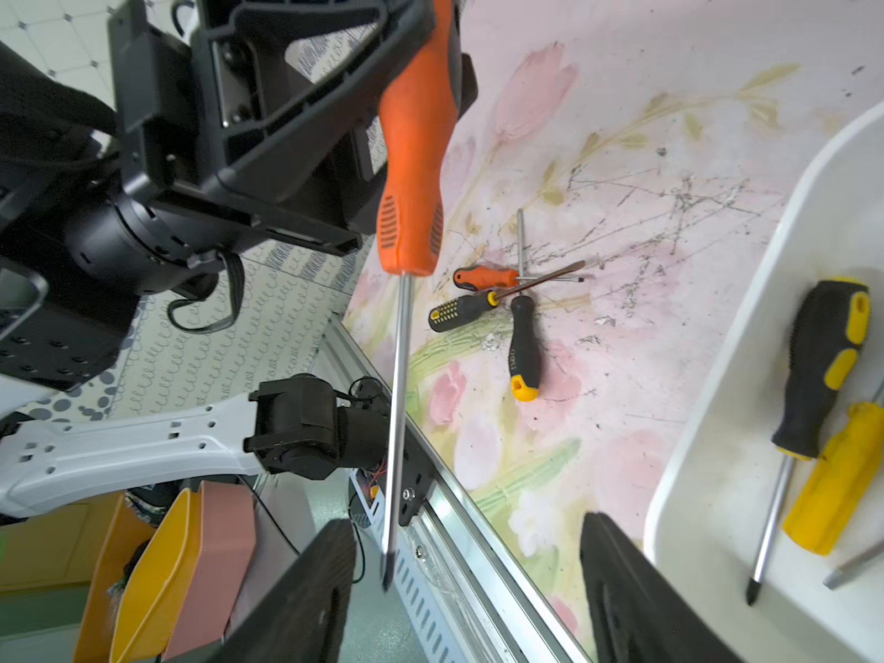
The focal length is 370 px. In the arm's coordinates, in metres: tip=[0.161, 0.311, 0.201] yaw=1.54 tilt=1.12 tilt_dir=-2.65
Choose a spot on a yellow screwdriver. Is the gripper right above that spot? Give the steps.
Yellow screwdriver: pixel (846, 468)
Where the gripper would land: (659, 525)
Error right in the picture: about 0.069 m
Error up in the picture: about 0.023 m
Picture right, in the arm's axes = (cos(yaw), sin(yaw)) = (cos(1.54), sin(1.54)) = (0.031, 1.000)
Picture up, in the arm's axes = (-sin(yaw), cos(yaw)) = (-1.000, 0.031)
Move = error right * picture right + error up * picture up = 0.069 * (0.031, 1.000) + 0.023 * (-1.000, 0.031) = (-0.021, 0.070) m
Target = tip + move = (0.161, 0.311) + (-0.021, 0.070) = (0.140, 0.381) m
Distance to move = sqrt((-0.021)^2 + 0.070^2) = 0.073 m
Lined up (within 0.02 m)? 0.073 >= 0.02, so no
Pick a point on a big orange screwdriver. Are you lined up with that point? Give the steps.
Big orange screwdriver: pixel (422, 95)
Where the gripper would land: (659, 525)
Error right in the picture: about 0.010 m (measured in the arm's xy plane; from this camera angle, the point appears left of the landing spot)
Error up in the picture: about 0.119 m
Picture right, in the arm's axes = (cos(yaw), sin(yaw)) = (cos(1.54), sin(1.54)) = (0.031, 1.000)
Picture up, in the arm's axes = (-sin(yaw), cos(yaw)) = (-1.000, 0.031)
Move = error right * picture right + error up * picture up = 0.010 * (0.031, 1.000) + 0.119 * (-1.000, 0.031) = (-0.119, 0.014) m
Target = tip + move = (0.161, 0.311) + (-0.119, 0.014) = (0.042, 0.325) m
Distance to move = sqrt((-0.119)^2 + 0.014^2) = 0.120 m
Lined up (within 0.02 m)? 0.120 >= 0.02, so no
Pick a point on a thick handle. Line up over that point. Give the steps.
Thick handle: pixel (525, 355)
Where the gripper would land: (659, 525)
Error right in the picture: about -0.099 m
Error up in the picture: about 0.116 m
Picture right, in the arm's axes = (cos(yaw), sin(yaw)) = (cos(1.54), sin(1.54)) = (0.031, 1.000)
Picture up, in the arm's axes = (-sin(yaw), cos(yaw)) = (-1.000, 0.031)
Move = error right * picture right + error up * picture up = -0.099 * (0.031, 1.000) + 0.116 * (-1.000, 0.031) = (-0.119, -0.095) m
Target = tip + move = (0.161, 0.311) + (-0.119, -0.095) = (0.042, 0.216) m
Distance to move = sqrt((-0.119)^2 + (-0.095)^2) = 0.152 m
Lined up already (within 0.02 m)? 0.152 >= 0.02, so no
